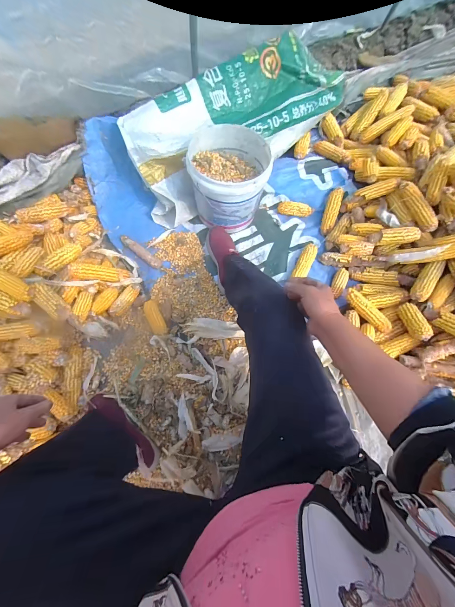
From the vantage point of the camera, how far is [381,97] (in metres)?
1.018

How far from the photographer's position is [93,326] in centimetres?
77.5

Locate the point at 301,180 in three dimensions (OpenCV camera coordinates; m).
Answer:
(0.291, -0.485, 1.029)

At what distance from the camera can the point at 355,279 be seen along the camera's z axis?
919 mm

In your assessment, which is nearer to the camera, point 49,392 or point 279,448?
point 279,448

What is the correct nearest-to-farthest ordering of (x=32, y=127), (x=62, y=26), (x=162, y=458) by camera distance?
(x=162, y=458) < (x=32, y=127) < (x=62, y=26)

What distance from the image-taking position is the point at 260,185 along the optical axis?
80.5cm

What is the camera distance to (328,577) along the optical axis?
196 mm

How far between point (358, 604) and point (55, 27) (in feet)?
7.644

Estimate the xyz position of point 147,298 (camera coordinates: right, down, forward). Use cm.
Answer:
(-27.5, -1.8, 89.8)

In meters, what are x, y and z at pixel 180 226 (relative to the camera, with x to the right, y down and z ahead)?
(-0.180, -0.293, 0.994)

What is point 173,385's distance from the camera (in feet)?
2.607

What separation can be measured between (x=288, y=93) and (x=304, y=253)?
2.042 ft

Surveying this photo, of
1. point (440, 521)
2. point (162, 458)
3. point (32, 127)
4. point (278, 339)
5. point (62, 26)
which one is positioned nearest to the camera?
point (440, 521)

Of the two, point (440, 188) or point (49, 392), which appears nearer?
point (49, 392)

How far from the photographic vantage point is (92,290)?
857 mm

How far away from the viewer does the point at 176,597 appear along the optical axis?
0.236 metres

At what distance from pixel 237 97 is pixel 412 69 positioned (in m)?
0.863

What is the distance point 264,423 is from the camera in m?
0.456

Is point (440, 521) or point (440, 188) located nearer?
point (440, 521)

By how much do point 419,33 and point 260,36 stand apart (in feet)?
2.580

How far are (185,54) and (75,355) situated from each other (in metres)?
1.309

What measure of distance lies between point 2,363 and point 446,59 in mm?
2011
